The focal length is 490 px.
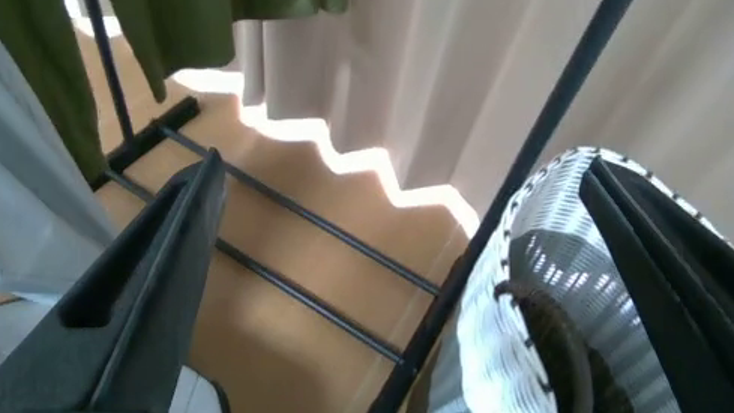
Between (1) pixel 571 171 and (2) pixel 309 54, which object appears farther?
(2) pixel 309 54

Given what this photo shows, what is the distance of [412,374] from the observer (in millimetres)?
778

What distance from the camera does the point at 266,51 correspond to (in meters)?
0.965

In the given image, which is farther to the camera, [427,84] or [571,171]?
[427,84]

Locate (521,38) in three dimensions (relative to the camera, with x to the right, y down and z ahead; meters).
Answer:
(0.245, -0.266, 0.756)

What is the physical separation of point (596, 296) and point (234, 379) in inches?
22.09

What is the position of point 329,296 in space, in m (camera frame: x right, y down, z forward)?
(-0.066, 0.160, 0.873)

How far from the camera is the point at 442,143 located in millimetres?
968

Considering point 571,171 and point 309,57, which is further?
point 309,57

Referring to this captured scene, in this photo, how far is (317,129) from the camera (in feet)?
3.480

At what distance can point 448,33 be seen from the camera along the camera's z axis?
2.544 ft

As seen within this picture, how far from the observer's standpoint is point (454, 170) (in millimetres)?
1029

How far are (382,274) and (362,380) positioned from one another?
0.196 metres

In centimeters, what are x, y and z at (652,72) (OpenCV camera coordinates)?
(42.0, -19.7, 70.0)

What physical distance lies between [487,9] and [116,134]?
0.773 metres

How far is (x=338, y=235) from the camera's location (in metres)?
0.932

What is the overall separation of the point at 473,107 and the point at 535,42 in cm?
17.6

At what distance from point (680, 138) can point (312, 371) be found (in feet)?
2.301

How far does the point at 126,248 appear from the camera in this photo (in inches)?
4.41

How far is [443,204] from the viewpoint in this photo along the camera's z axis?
1000 millimetres

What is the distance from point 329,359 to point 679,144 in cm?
66.9
